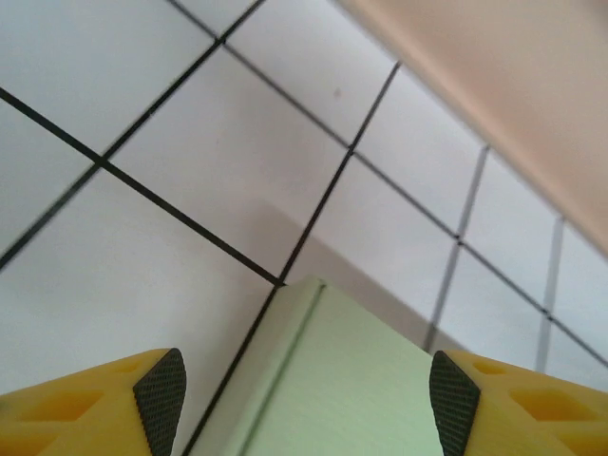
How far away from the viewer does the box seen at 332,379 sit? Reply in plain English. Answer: Its depth is about 14.4 centimeters.
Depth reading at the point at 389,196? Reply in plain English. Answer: It's about 24.1 centimeters away.
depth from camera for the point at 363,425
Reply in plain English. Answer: It's 14.5 centimeters away.
